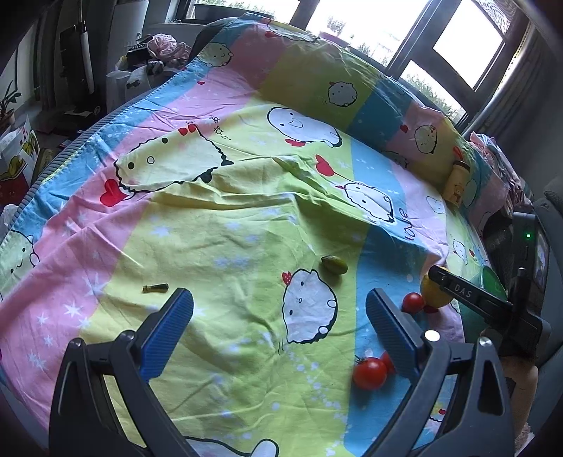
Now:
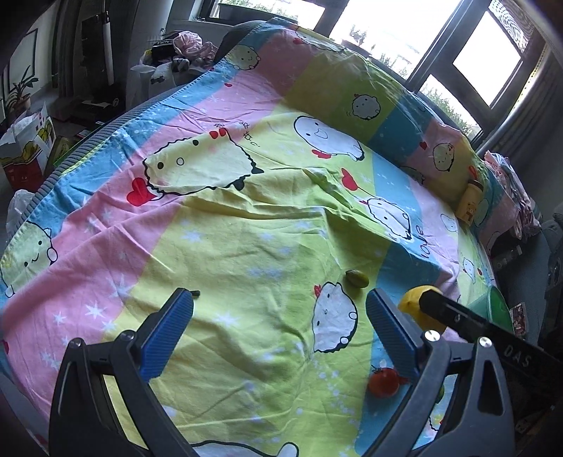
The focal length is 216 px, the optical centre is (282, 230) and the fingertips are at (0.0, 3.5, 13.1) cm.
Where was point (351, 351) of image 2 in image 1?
[332, 341]
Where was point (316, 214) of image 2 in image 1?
[285, 200]
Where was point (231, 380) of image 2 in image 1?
[199, 374]
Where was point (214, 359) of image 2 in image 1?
[182, 352]
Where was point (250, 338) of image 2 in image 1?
[215, 329]
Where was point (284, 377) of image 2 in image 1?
[251, 369]
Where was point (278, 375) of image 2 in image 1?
[245, 367]
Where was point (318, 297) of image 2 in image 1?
[288, 284]
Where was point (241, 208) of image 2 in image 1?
[209, 200]
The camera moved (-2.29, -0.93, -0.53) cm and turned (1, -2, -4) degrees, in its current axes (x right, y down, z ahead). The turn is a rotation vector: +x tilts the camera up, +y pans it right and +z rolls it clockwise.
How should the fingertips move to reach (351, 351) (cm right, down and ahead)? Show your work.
In image 1: (332, 341)
Lens distortion: too large to triangulate
Estimated depth ≈ 18.0 cm
Right of the camera ≈ 6.8 cm
Down from the camera ≈ 11.9 cm
From the fingertips = (right, down, depth) - fingertips = (6.8, 11.9, 18.0) - (0.0, 3.5, 13.1) = (6.8, 8.4, 4.9) cm
Between the fingers? no
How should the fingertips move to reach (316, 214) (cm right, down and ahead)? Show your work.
In image 1: (285, 200)
Lens distortion: small
With the camera's turn undone = (285, 200) rotated by (-1, 2, 4) degrees = (294, 204)
Parallax in x = 294 - 316 = -22 px
Pixels from centre = 294 - 282 = 12 px
Depth = (focal length · move right - pixels from centre · move ahead) / parallax = (216 · (-2.29) - 12 · (-0.53)) / (-22) = (-494.64 - (-6.36)) / (-22) = -488.28 / (-22) = 22.2 cm
Right of the camera = (x - centre x) · depth / focal length = (316 - 282) · 22.2 / 216 = 3.5 cm
Down from the camera = (y - centre y) · depth / focal length = (214 - 230) · 22.2 / 216 = -1.6 cm
From the fingertips = (right, down, depth) - fingertips = (3.5, -1.6, 22.2) - (0.0, 3.5, 13.1) = (3.5, -5.1, 9.1) cm
Between the fingers? no
